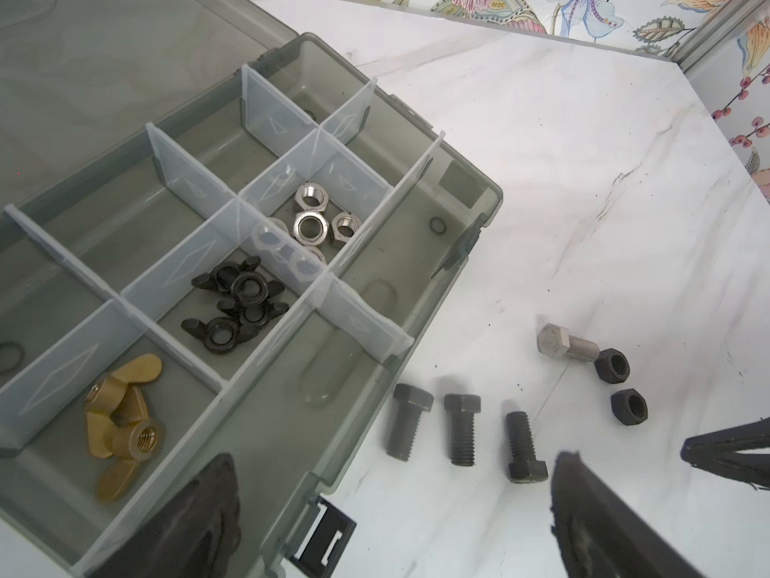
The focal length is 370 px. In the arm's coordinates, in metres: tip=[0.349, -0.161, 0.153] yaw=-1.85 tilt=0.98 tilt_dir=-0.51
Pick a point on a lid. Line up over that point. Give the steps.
Lid: at (39, 47)
Spot straight below the gripper: (325, 475)
Gap right in the picture: about -0.214 m
Gap up in the picture: about 0.249 m
Picture right, in the arm's axes = (cos(yaw), sin(yaw)) = (cos(-1.85), sin(-1.85)) = (-0.276, -0.961)
Picture up, in the arm's axes = (-sin(yaw), cos(yaw)) = (0.961, -0.276)
Move = gap right * picture right + gap up * picture up = -0.214 * (-0.276, -0.961) + 0.249 * (0.961, -0.276) = (0.298, 0.137) m
Target = tip + move = (0.349, -0.161) + (0.298, 0.137) = (0.647, -0.024) m
Length of the move = sqrt(0.298^2 + 0.137^2) = 0.328 m
Lined up before moving (within 0.02 m)? 0.328 >= 0.02, so no
